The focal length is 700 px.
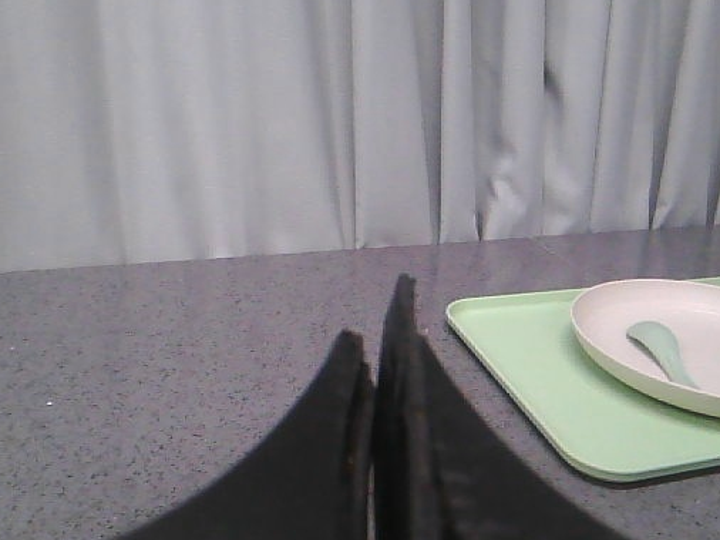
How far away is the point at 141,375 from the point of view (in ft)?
1.848

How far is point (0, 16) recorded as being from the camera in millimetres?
677

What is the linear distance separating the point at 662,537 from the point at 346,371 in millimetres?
365

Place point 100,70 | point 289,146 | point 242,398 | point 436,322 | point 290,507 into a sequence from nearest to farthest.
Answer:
point 290,507 → point 242,398 → point 436,322 → point 100,70 → point 289,146

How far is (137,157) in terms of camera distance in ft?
2.470

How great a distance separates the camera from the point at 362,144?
788 mm

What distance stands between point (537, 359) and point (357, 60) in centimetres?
37.9

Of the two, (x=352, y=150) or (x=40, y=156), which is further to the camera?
(x=352, y=150)

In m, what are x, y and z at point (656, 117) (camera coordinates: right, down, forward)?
(0.392, -0.201, 0.901)

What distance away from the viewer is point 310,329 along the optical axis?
0.637 m

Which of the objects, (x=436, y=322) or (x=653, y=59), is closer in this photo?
(x=436, y=322)

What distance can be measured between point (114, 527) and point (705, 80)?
838 millimetres

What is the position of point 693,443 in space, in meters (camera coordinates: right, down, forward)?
(0.226, 0.117, 0.475)

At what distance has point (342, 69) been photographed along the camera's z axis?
0.769 meters

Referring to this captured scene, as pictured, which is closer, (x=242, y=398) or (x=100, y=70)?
(x=242, y=398)

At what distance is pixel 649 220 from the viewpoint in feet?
3.130

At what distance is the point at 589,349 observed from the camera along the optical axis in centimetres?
54.8

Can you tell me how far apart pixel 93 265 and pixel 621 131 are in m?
0.658

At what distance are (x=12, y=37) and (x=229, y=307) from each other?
1.104 feet

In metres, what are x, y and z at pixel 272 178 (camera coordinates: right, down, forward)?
(-0.099, -0.103, 0.791)

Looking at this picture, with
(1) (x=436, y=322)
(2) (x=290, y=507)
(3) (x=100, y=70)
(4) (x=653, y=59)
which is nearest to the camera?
(2) (x=290, y=507)

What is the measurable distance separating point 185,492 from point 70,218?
41.7 centimetres

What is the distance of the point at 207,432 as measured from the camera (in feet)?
1.616
